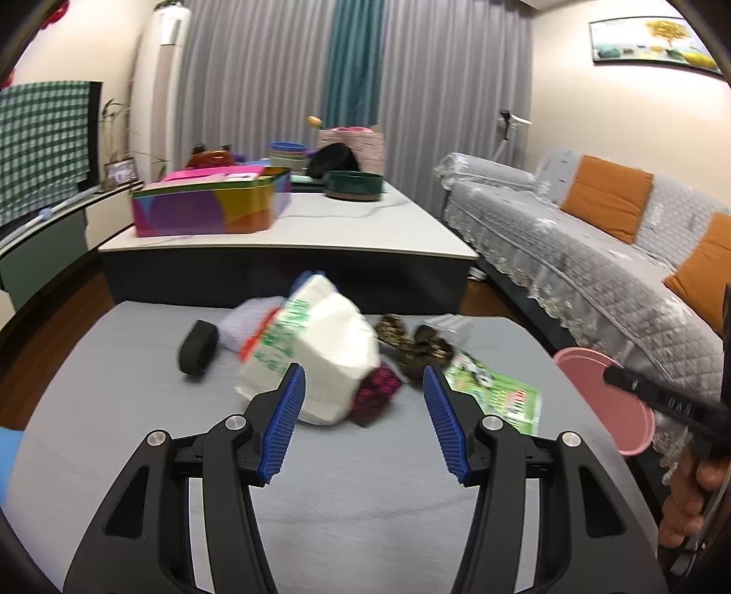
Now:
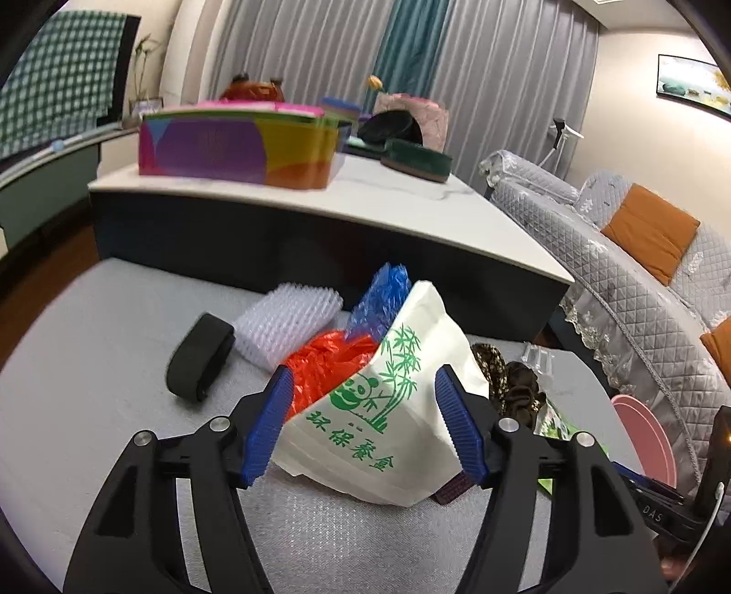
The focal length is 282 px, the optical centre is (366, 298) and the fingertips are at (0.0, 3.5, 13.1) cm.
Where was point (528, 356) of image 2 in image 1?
[441, 321]
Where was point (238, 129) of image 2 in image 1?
[202, 197]
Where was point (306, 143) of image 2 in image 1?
[250, 199]
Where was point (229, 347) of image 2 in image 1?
[215, 340]
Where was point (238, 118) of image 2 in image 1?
[200, 189]
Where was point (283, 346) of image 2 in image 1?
[252, 336]
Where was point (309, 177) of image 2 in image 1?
[257, 222]
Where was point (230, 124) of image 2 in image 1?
[196, 193]
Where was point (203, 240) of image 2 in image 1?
[191, 276]
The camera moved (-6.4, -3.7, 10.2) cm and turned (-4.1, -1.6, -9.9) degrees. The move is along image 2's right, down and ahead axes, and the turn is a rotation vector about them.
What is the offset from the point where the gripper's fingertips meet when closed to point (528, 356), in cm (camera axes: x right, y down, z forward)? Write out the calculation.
Same point in image 1: (441, 321)
Lens distortion: too large to triangulate
Depth ≈ 28.6 cm
Right of the camera ≈ 19.1 cm
Down from the camera ≈ 6.8 cm
Offset = (right, down, depth) - fingertips = (19.1, 6.8, 28.6) - (0.0, 3.5, 13.1) = (19.1, 3.3, 15.5) cm
Would the fingertips close on that exact spot? no
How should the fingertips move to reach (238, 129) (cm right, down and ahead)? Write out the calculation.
Same point in image 1: (202, 197)
Lens distortion: too large to triangulate
Depth ≈ 20.7 cm
Right of the camera ≈ -11.8 cm
Down from the camera ≈ -15.5 cm
Offset = (right, down, depth) - fingertips = (-11.8, -15.5, 20.7) - (0.0, 3.5, 13.1) = (-11.8, -19.0, 7.6) cm
Would the fingertips close on that exact spot? no
